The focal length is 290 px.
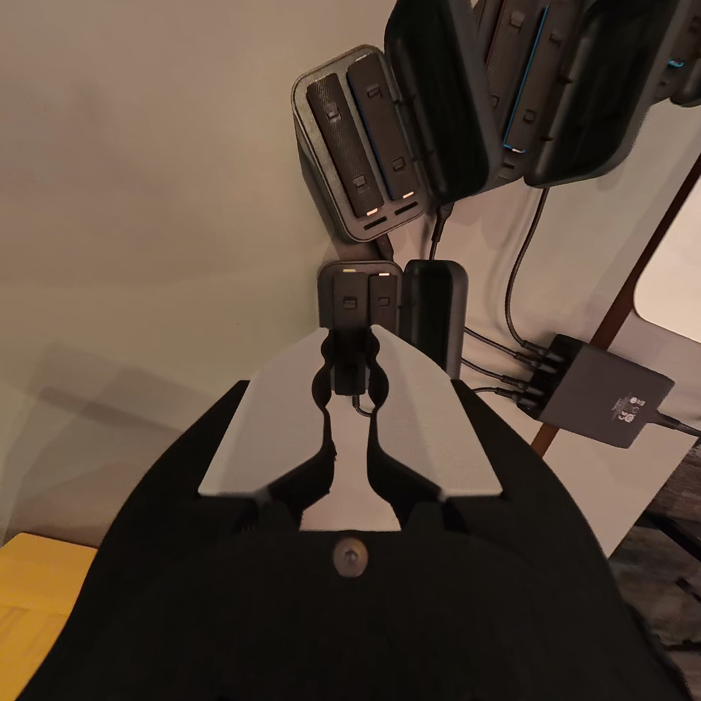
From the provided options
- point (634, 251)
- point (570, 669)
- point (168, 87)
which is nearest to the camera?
point (570, 669)

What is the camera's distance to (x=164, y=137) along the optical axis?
0.557ft

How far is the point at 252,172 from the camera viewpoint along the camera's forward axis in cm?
18.1

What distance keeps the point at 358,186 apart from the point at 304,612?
152mm

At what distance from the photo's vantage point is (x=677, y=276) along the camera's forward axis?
0.234 m

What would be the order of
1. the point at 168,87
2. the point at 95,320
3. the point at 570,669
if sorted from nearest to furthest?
the point at 570,669, the point at 168,87, the point at 95,320

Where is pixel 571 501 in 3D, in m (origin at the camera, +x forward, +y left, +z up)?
(0.061, -0.046, -0.032)

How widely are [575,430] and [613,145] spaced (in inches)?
8.14

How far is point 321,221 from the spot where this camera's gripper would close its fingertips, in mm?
93

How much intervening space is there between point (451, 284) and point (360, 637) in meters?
0.118

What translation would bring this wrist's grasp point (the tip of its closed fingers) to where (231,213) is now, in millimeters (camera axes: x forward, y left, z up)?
(42, 76, 78)

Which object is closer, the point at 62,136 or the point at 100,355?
the point at 62,136

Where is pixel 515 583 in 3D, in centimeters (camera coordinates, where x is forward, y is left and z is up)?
(4.6, -2.6, -3.7)

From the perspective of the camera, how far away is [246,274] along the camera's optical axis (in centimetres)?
19.8

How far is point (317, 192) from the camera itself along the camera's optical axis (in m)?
0.188

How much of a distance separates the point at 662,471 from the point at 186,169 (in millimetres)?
500

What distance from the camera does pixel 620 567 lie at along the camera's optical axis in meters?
1.463

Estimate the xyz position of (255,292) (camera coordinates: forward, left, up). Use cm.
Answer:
(20.3, 6.5, 4.0)

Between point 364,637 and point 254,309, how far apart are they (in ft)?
0.628

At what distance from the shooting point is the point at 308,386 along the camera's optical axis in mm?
92

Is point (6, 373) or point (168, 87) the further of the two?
point (6, 373)

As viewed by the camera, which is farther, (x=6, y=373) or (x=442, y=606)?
(x=6, y=373)

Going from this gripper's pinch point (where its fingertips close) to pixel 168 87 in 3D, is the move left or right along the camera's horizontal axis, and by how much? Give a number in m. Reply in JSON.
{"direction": "left", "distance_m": 0.101}

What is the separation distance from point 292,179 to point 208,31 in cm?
8.0

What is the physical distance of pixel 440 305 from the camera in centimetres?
13.7

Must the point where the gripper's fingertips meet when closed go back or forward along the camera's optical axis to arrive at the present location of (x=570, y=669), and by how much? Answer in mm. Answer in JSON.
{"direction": "back", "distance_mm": 105}

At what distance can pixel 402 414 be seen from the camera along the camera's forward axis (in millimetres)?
83
